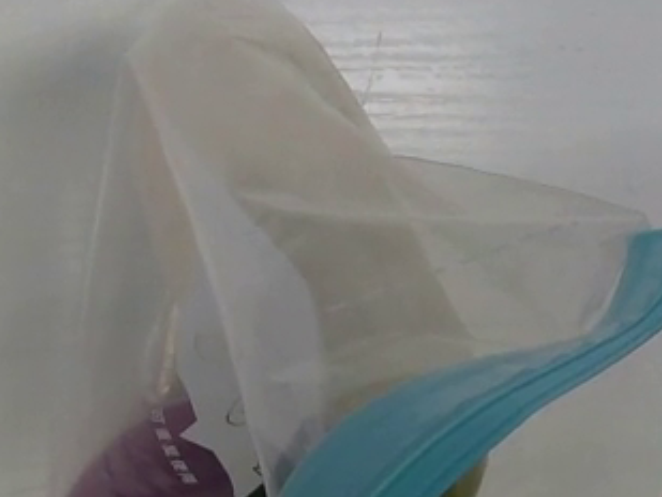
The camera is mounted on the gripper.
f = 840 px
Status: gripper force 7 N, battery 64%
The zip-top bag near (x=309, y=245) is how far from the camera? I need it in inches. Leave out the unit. 9.9
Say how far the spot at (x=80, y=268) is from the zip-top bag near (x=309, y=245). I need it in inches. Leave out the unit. 2.5
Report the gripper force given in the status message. The gripper force is 7 N.
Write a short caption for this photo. Clear plastic bag on a pale surface
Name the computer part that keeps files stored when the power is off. The storage drive, such as an SSD.
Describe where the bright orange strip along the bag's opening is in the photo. The strip is teal, at lower right.
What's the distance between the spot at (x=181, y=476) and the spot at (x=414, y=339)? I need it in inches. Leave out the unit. 3.3
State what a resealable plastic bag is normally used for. It is normally used to store small items or food and keep them sealed.
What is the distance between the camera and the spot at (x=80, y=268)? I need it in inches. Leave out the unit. 9.0
